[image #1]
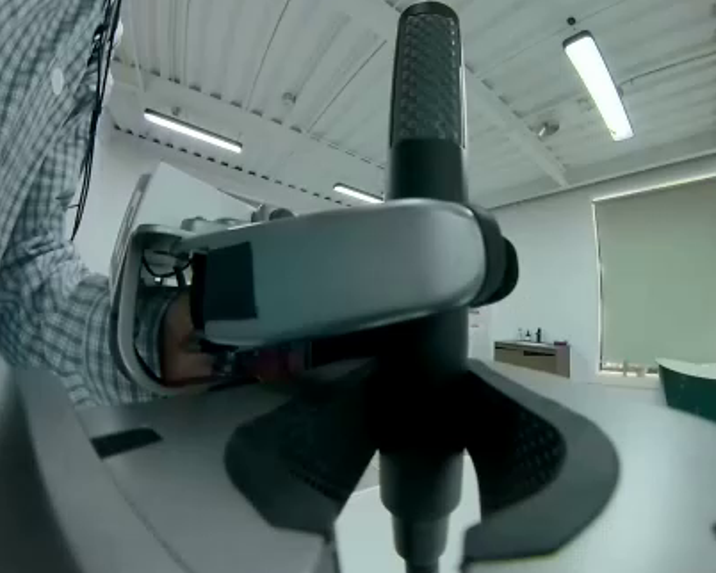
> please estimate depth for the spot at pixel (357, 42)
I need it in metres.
1.61 m
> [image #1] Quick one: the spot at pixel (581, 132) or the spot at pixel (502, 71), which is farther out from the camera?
The spot at pixel (581, 132)
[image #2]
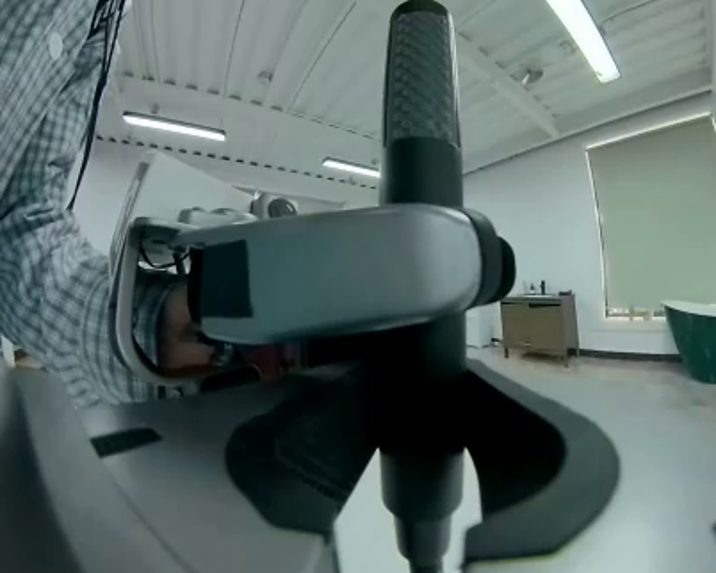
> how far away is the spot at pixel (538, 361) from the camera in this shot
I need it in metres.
2.79 m
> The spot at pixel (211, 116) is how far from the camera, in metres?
2.99 m
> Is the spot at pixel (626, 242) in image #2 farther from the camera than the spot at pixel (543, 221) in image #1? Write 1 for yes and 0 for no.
0
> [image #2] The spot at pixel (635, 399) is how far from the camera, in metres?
1.46 m
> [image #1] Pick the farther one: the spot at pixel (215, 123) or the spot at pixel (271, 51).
The spot at pixel (215, 123)
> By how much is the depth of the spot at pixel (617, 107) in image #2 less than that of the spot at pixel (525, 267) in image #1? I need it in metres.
1.64 m
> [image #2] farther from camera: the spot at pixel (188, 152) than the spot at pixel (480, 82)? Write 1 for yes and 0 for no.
1
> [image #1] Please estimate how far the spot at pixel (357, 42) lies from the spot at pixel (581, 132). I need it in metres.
2.46 m
